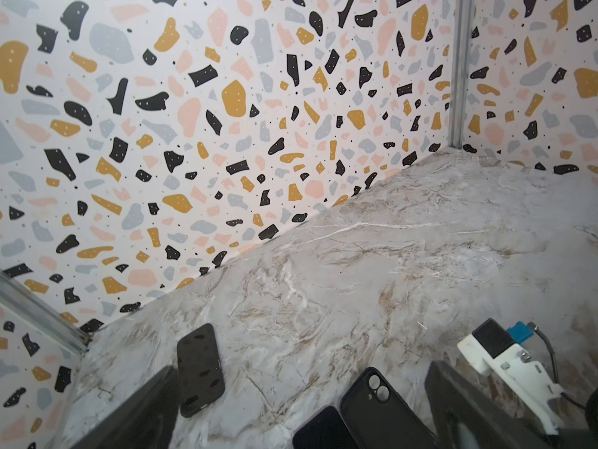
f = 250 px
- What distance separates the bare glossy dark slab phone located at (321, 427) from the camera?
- approx. 12.7 inches
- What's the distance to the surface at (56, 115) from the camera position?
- approx. 18.3 inches
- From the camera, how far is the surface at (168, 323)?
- approx. 22.2 inches
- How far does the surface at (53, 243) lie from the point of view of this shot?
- approx. 21.0 inches
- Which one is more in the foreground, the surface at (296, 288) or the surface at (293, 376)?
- the surface at (293, 376)
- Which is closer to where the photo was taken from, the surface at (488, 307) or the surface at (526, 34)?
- the surface at (488, 307)
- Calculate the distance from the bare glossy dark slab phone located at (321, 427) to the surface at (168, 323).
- approx. 16.0 inches
